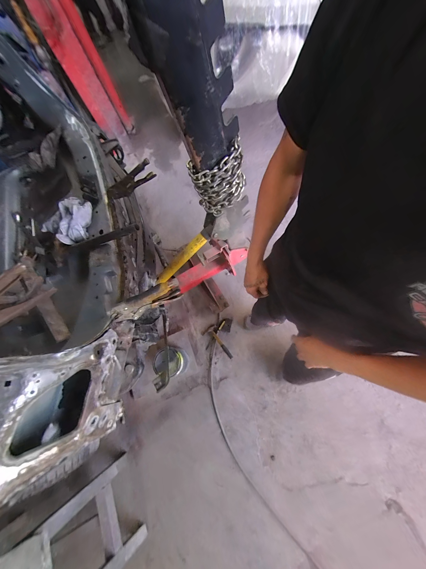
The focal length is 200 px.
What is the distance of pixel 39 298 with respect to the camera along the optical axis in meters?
0.268

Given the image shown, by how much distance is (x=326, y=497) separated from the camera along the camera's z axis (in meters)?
0.974

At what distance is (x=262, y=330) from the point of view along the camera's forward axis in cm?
127.7

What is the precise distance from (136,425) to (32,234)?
44.22 inches

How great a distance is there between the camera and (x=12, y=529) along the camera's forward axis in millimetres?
1027

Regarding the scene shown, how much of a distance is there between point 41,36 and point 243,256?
1859mm

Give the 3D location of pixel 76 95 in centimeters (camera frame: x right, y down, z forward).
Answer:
(-101.2, -140.0, 146.8)

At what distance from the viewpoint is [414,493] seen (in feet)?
3.126

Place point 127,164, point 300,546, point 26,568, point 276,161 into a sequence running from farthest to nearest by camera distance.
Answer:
point 127,164, point 300,546, point 26,568, point 276,161

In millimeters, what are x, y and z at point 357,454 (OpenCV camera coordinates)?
(747, 881, 1027)

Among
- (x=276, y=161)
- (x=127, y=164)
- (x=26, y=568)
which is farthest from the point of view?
(x=127, y=164)

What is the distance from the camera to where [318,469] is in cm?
102.0

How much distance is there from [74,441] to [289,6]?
6.098 feet

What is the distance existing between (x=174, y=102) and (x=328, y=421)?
59.78 inches

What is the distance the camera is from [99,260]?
24.49 inches

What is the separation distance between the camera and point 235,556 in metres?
0.919

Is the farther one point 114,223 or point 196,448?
point 196,448

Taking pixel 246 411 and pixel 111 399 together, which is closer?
pixel 111 399

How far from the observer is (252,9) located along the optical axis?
97.0 cm

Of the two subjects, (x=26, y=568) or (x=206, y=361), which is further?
(x=206, y=361)

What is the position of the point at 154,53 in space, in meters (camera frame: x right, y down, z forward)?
(-0.120, -0.471, 0.405)

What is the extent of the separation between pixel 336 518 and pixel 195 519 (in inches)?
26.78

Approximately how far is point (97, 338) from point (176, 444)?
3.243 ft
